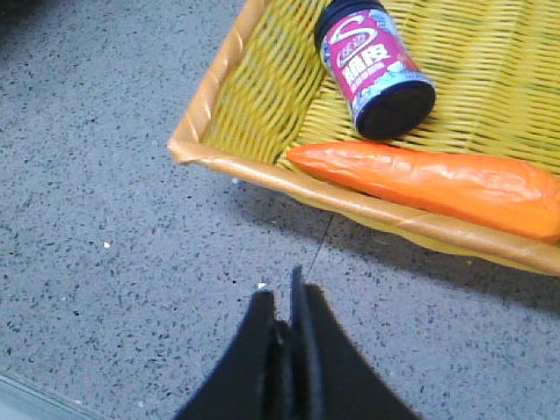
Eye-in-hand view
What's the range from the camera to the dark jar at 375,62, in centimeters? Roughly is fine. Roughly 31 cm
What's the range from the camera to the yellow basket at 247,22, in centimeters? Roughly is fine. Roughly 31 cm
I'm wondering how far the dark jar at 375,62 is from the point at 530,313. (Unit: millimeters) Roughly 151 mm
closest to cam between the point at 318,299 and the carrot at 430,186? The point at 318,299
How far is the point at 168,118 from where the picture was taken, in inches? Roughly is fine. Roughly 14 in
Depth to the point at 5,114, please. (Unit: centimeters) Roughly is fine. Roughly 36 cm
